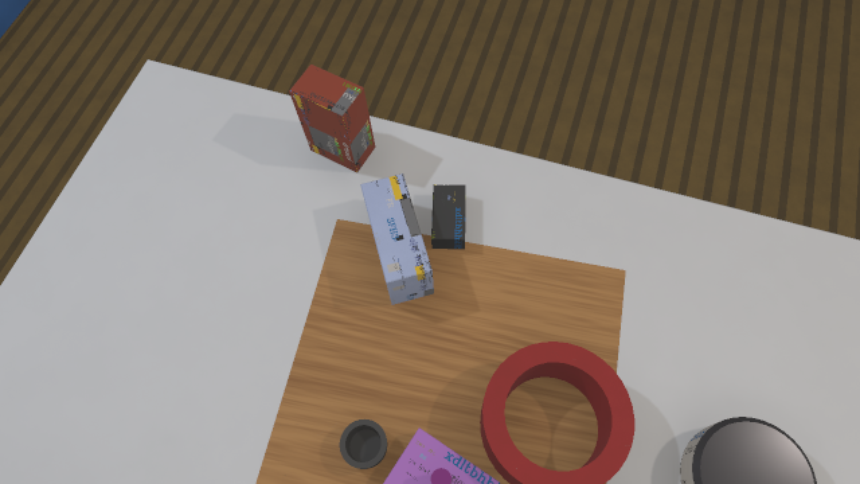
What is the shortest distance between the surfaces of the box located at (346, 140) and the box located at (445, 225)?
76 millimeters.
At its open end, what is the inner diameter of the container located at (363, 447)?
27 millimeters.
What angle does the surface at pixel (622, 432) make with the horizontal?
0°.
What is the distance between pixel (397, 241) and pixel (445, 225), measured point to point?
58 millimeters.
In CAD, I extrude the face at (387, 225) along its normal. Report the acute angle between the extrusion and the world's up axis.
0°.
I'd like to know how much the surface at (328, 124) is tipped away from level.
90°.
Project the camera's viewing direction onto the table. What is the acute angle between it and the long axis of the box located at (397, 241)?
11°.
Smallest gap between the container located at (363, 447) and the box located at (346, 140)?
231 millimeters.
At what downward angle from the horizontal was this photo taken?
65°.
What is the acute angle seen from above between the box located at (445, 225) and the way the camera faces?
6°.
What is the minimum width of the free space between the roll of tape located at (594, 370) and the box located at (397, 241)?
88 millimeters.
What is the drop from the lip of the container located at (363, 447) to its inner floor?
14 millimeters.
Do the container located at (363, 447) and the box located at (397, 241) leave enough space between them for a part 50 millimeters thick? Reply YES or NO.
YES.
